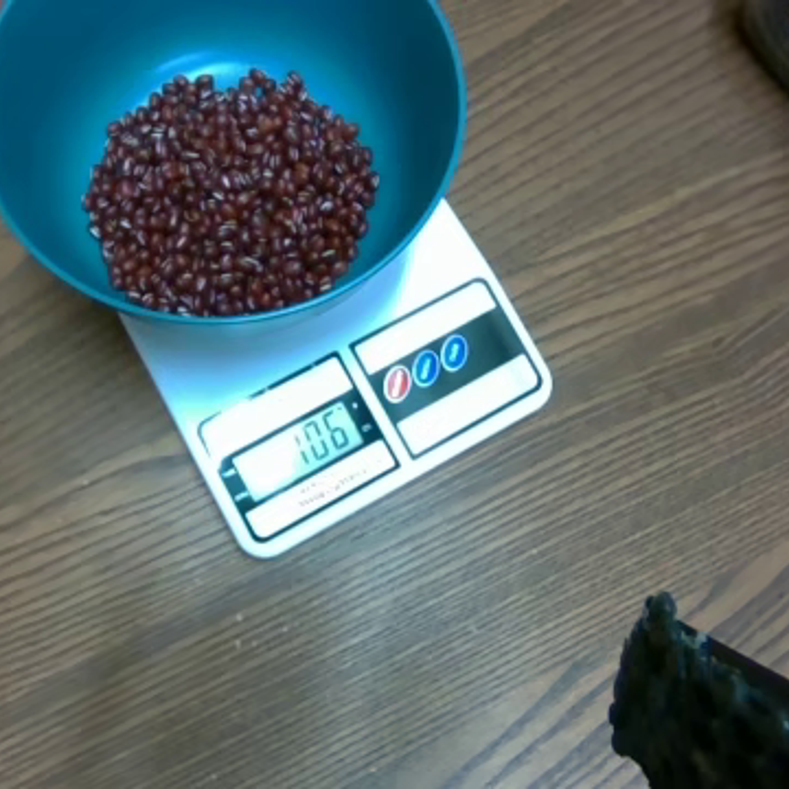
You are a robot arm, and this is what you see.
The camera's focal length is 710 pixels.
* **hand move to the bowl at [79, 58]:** left by 9cm, then up by 7cm, then forward by 24cm
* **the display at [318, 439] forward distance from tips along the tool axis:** 19cm
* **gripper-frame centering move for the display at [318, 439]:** right by 1cm, then down by 8cm
